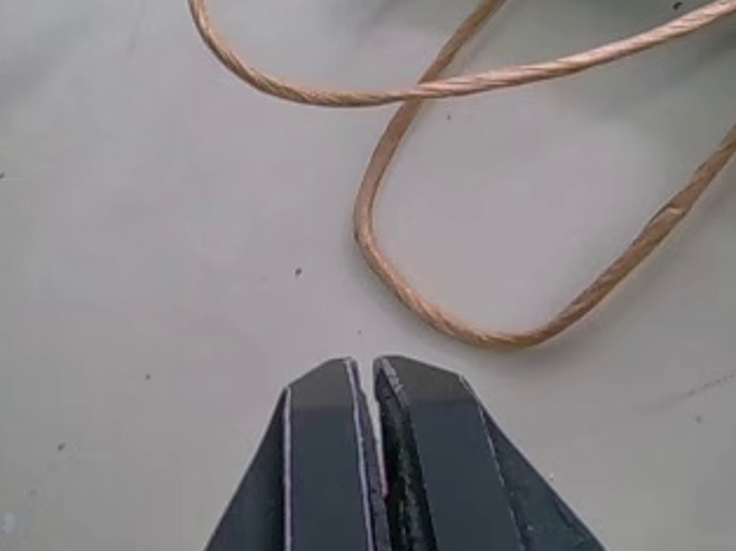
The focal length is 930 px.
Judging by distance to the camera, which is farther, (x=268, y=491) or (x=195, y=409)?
(x=195, y=409)

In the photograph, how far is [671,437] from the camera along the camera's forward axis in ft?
0.51

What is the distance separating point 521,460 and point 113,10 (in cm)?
26.8

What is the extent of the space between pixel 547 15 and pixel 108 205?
5.05 inches

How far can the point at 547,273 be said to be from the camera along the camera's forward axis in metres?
0.18

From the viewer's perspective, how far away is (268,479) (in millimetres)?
76

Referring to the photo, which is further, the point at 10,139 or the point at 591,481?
the point at 10,139

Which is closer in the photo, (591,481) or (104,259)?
(591,481)

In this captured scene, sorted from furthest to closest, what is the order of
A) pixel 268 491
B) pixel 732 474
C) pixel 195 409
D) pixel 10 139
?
pixel 10 139
pixel 195 409
pixel 732 474
pixel 268 491

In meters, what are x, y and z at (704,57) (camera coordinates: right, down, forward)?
(0.065, -0.042, 0.186)

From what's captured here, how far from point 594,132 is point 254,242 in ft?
0.27

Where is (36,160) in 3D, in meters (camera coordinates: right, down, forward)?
(-0.105, -0.036, 0.288)

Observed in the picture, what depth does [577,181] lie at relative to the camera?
0.19 meters

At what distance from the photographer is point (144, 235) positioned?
0.24 metres

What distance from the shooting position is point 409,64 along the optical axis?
0.740ft

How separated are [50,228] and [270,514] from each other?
21.6cm

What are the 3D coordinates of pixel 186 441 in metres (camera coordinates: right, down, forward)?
(-0.041, 0.038, 0.206)

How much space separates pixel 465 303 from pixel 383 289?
20mm

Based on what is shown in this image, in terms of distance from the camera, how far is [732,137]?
0.576 ft

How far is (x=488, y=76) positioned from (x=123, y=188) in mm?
115

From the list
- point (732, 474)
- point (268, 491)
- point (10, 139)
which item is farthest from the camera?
point (10, 139)

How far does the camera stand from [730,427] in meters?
0.15

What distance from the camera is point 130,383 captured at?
22.3 cm
